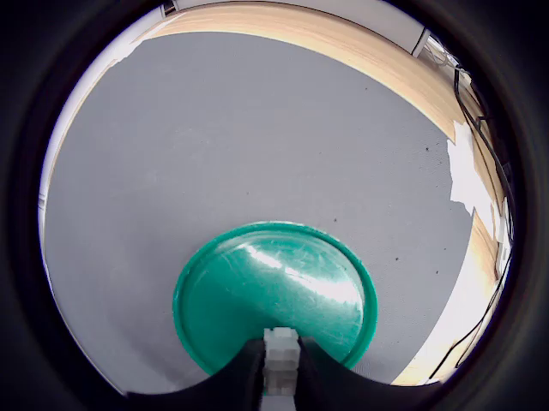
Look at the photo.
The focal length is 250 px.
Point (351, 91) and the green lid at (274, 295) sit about 10.9cm from each other.
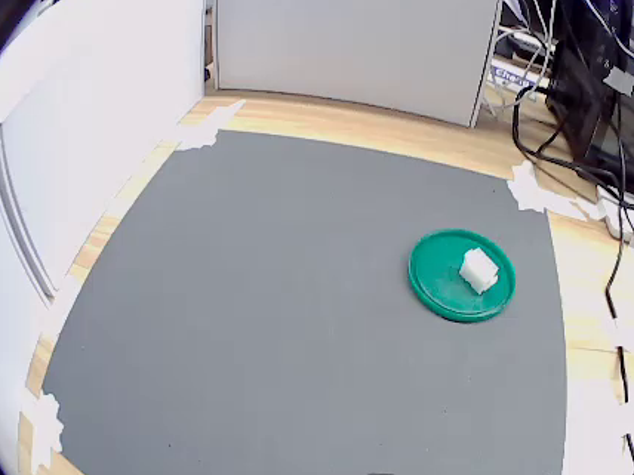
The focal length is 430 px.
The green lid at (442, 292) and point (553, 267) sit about 11.8cm from each other.
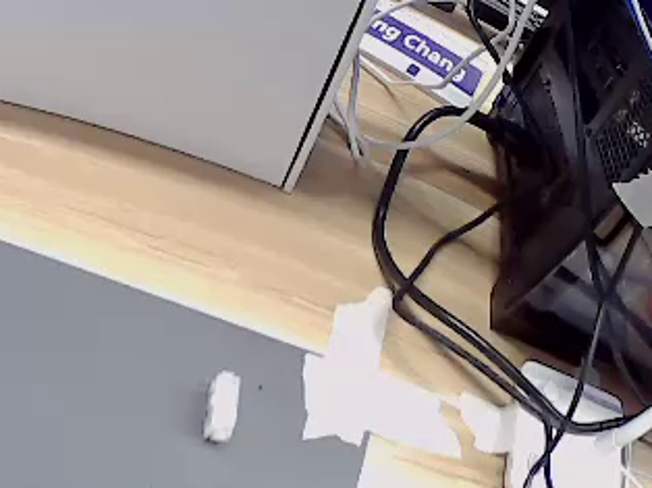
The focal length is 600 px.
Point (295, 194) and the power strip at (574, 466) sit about 24.2cm from each other.
